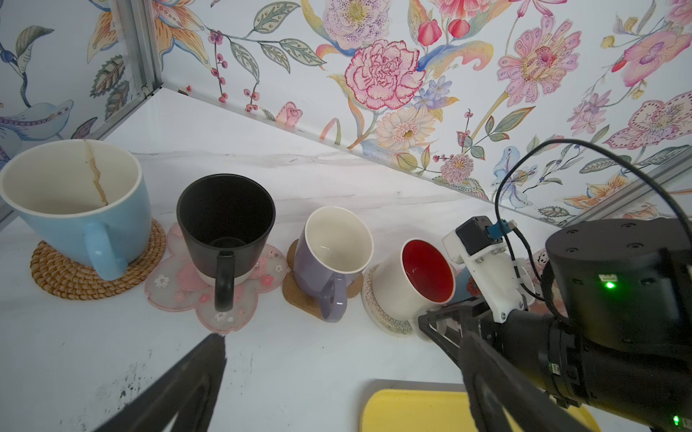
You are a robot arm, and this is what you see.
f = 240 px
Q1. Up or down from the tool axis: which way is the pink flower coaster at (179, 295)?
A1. In the tool frame, pointing straight at the pink flower coaster at (179, 295) requires the gripper to move down.

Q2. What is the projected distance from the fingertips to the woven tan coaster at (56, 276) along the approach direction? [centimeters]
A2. Looks like 12.8 cm.

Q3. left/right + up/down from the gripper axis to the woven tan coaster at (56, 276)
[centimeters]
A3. To center the woven tan coaster at (56, 276) on the tool axis, the gripper moves 27.9 cm left and 7.4 cm down.

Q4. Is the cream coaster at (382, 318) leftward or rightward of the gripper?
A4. Right, that's it.

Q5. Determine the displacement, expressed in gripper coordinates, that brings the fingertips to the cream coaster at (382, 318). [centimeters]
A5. Measured from the fingertips in gripper coordinates, the cream coaster at (382, 318) lies 5.9 cm right, 19.1 cm down and 17.8 cm forward.

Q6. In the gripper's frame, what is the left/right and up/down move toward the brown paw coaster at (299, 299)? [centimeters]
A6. The alignment correction needed for the brown paw coaster at (299, 299) in the end effector's frame is 5.3 cm left and 15.0 cm down.

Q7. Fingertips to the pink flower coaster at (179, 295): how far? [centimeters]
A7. The pink flower coaster at (179, 295) is 25.4 cm away.

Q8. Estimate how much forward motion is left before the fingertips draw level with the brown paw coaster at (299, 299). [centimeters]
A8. 17.2 cm or so.

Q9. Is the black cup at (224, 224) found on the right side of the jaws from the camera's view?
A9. No

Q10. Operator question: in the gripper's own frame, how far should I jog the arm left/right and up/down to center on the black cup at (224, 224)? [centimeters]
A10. Aligning the claw with the black cup at (224, 224) in gripper coordinates takes 14.4 cm left and 6.3 cm down.

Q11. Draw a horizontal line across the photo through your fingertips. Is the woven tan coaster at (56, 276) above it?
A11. Yes.

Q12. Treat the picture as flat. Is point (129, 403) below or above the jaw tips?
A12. Point (129, 403) appears below the jaw tips in the picture.

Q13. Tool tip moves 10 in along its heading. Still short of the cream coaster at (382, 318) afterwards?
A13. No

